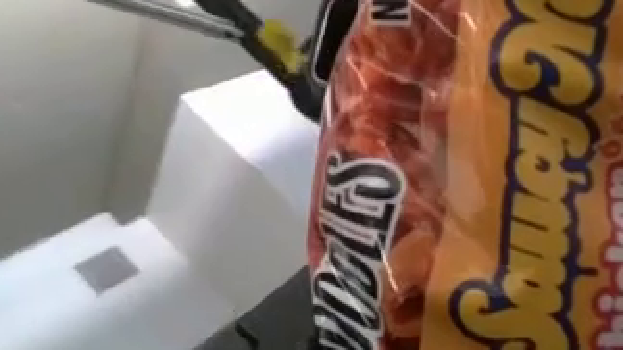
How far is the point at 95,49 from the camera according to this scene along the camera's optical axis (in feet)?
9.630

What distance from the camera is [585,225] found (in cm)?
6.4

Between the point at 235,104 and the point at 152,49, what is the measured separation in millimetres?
622

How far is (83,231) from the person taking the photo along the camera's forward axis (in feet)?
12.488

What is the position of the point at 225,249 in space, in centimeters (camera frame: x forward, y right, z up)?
(372.9, -47.9, -42.8)

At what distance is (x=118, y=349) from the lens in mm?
3438

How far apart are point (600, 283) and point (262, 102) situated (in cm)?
372.5

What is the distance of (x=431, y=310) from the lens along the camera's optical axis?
0.222ft

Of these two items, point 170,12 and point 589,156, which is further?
point 170,12

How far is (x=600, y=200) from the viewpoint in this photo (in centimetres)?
6.4

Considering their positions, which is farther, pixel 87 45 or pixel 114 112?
pixel 114 112

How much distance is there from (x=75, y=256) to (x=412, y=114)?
152.45 inches

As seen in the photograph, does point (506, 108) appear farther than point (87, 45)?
No

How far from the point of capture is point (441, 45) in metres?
0.071

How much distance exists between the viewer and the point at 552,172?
0.214ft

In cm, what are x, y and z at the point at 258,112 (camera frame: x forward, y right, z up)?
(368.4, -29.1, 36.3)

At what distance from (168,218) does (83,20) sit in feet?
4.999
